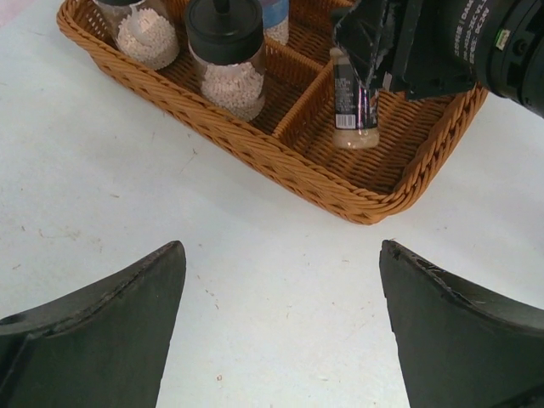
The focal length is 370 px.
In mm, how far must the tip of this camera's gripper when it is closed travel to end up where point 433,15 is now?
131

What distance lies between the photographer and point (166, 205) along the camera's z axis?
35.5 cm

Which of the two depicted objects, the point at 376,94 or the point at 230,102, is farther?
the point at 230,102

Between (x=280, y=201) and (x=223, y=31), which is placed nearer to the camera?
(x=223, y=31)

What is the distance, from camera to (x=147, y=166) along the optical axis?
0.372 meters

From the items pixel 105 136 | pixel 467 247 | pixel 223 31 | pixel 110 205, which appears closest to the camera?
pixel 223 31

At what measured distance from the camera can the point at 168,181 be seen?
365 millimetres

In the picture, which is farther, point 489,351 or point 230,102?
point 230,102

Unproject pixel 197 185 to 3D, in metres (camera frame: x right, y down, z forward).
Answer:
(-0.073, -0.018, 0.361)

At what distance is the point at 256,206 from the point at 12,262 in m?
0.229

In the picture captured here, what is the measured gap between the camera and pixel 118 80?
400 mm

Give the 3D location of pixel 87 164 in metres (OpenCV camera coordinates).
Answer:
(-0.186, -0.040, 0.376)

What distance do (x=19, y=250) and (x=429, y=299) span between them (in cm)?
37.2

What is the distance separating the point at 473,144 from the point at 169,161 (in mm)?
311

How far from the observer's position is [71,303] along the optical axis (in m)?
0.085

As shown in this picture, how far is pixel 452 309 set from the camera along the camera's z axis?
8.3 cm

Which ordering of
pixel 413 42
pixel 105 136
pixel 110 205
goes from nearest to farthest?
pixel 413 42 < pixel 110 205 < pixel 105 136

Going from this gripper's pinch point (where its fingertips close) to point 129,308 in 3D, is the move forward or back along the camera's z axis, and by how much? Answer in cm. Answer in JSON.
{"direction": "back", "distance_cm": 5.3}

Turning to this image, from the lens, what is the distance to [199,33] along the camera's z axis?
0.279 meters

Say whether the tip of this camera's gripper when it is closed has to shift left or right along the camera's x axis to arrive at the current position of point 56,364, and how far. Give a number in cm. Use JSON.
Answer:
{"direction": "left", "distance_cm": 4.3}

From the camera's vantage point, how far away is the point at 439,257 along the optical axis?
12.76 inches

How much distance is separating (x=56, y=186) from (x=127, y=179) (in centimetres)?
7.1

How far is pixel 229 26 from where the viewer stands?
0.918 feet

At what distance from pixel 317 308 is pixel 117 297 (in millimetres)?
245

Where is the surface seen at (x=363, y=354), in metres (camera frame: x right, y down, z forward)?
(0.076, 0.125, 0.298)

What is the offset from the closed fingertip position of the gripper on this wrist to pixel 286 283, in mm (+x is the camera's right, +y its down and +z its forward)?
(8, 52, 173)

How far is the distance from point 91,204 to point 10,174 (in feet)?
0.312
